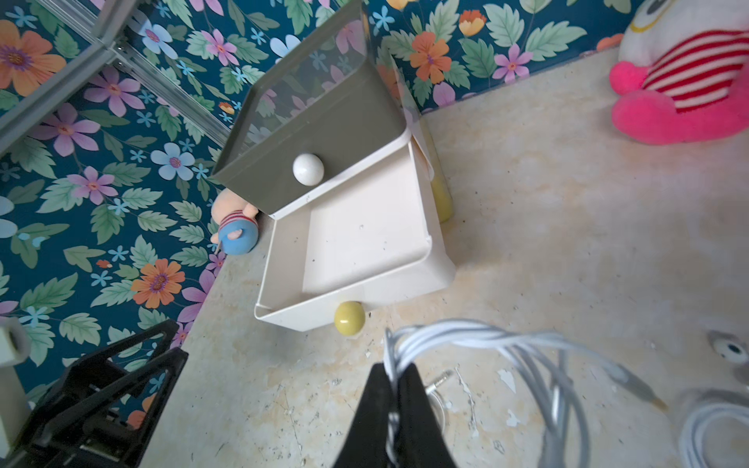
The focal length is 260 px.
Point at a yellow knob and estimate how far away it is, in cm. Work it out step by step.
Location: (349, 312)
Endpoints: (334, 318), (364, 318)
Apparent span = 364 - 334 = 30 px
Actual span ≈ 2.7 cm
Distance = focal length * actual span / apparent span = 260 * 2.7 / 30 = 23.4 cm
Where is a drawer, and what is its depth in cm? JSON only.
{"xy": [357, 247], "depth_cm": 30.6}
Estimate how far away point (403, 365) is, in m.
0.09
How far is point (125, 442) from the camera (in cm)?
20.1
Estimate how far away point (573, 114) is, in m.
0.34
